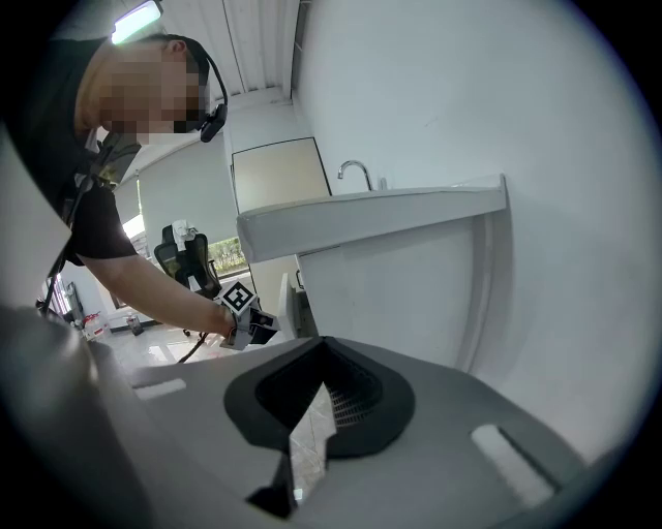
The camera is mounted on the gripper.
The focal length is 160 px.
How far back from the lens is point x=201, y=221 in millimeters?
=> ~1803 mm
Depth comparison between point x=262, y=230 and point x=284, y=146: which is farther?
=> point x=284, y=146
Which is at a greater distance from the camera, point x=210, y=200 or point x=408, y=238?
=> point x=210, y=200
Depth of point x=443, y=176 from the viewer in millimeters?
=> ~372 mm
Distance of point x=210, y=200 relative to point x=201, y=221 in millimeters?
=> ~318 mm
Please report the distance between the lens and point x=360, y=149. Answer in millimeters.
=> ~744 mm
